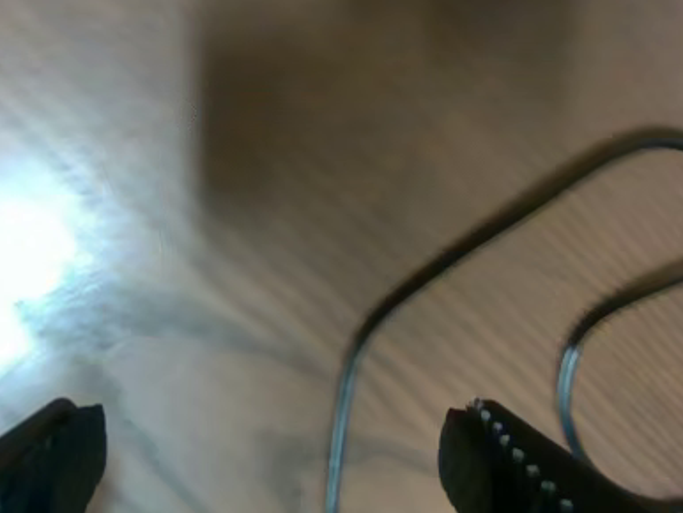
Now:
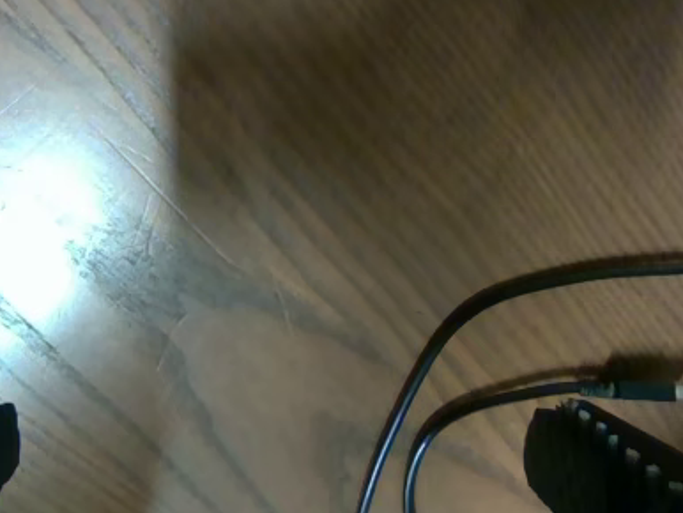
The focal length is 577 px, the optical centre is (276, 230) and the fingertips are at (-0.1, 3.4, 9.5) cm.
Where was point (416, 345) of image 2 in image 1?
[342, 349]
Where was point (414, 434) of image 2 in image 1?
[362, 443]
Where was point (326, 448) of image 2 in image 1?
[274, 464]
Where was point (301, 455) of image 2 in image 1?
[250, 474]
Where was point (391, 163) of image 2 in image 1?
[302, 176]
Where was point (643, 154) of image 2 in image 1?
[550, 144]
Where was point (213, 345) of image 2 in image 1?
[147, 372]
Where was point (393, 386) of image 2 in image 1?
[329, 394]
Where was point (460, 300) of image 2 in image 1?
[379, 298]
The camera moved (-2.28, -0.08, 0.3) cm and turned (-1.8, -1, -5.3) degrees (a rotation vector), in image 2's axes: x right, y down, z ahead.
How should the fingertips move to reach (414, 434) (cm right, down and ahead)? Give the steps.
Match in image 1: (362, 443)
Lens distortion: small
Corrected for the turn = (362, 443) rotated by (1.8, 1, 5.3) degrees = (352, 431)
Shift in x = 352 - 414 = -62 px
Pixels from centre = 352 - 276 = 76 px
Depth = (focal length * move right - pixels from centre * move ahead) / shift = (577 * (-2.28) - 76 * 0.3) / (-62) = (-1315.56 - 22.8) / (-62) = -1338.36 / (-62) = 21.6 cm
Right of the camera = (x - centre x) * depth / focal length = (414 - 276) * 21.6 / 577 = 5.2 cm
Down from the camera = (y - centre y) * depth / focal length = (434 - 230) * 21.6 / 577 = 7.6 cm
From the fingertips = (right, down, depth) - fingertips = (5.2, 7.6, 21.6) - (-0.1, 3.4, 9.5) = (5.3, 4.2, 12.1) cm
Would closing now pinch that exact spot? no
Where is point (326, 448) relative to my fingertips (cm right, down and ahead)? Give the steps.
Match in image 1: (274, 464)
Lens distortion: small
Corrected for the turn = (274, 464) rotated by (1.8, 1, 5.3) degrees = (264, 442)
Shift in x = 264 - 326 = -62 px
Pixels from centre = 264 - 276 = -12 px
Depth = (focal length * move right - pixels from centre * move ahead) / shift = (577 * (-2.28) - (-12) * 0.3) / (-62) = (-1315.56 - (-3.6)) / (-62) = -1311.96 / (-62) = 21.2 cm
Right of the camera = (x - centre x) * depth / focal length = (326 - 276) * 21.2 / 577 = 1.8 cm
Down from the camera = (y - centre y) * depth / focal length = (448 - 230) * 21.2 / 577 = 8.0 cm
From the fingertips = (right, down, depth) - fingertips = (1.8, 8.0, 21.2) - (-0.1, 3.4, 9.5) = (1.9, 4.6, 11.7) cm
Would closing now pinch that exact spot? no
